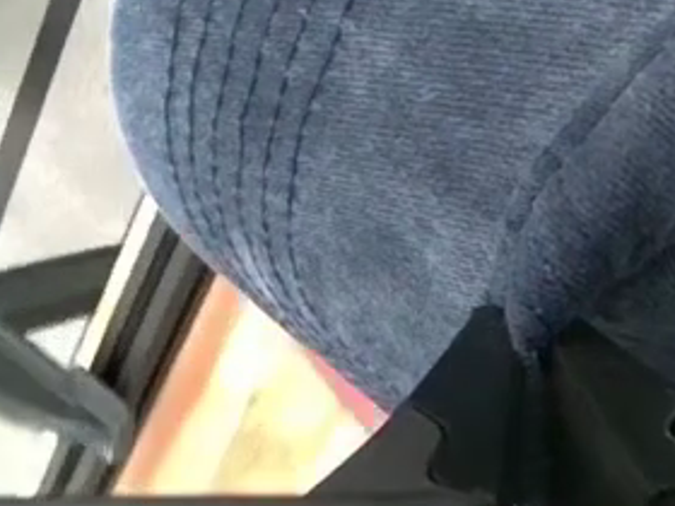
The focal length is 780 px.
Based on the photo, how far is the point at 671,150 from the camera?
0.084 meters

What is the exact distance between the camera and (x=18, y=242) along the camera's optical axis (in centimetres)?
165.9

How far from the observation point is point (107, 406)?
0.290 meters

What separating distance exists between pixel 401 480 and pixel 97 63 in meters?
1.520

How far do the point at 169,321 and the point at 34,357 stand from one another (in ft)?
0.157

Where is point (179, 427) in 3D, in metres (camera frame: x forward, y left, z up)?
(0.302, 0.056, -0.064)

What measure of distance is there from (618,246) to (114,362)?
0.801ft

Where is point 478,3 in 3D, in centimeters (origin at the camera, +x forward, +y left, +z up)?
(9.8, -1.8, 3.2)

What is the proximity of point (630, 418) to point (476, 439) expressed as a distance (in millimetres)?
15

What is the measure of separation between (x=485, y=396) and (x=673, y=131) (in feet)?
0.120

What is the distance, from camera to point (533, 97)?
95mm

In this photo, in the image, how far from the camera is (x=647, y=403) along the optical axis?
7.1 cm

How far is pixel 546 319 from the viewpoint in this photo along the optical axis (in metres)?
0.094

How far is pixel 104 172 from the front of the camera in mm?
1503

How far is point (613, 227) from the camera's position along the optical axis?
0.088 metres

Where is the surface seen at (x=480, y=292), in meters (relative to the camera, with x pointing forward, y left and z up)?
(0.106, -0.020, -0.005)

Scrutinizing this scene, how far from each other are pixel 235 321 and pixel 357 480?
21.9cm

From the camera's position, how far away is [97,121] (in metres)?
1.492
